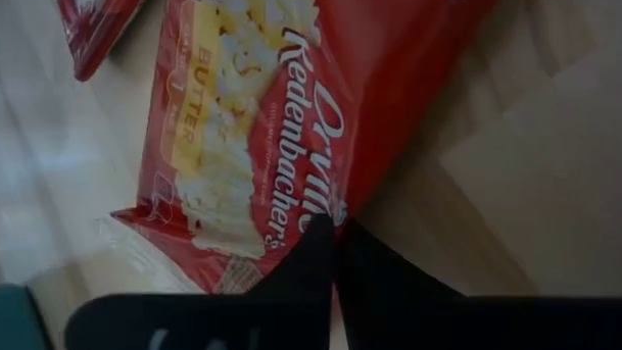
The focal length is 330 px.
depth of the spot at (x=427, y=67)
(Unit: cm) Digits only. 8.5
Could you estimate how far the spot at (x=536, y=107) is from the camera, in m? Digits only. 0.079
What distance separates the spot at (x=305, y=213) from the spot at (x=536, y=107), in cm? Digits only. 6.9
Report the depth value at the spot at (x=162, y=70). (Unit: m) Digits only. 0.135
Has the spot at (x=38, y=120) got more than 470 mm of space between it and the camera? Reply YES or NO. NO
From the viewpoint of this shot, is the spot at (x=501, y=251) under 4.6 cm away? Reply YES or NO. NO
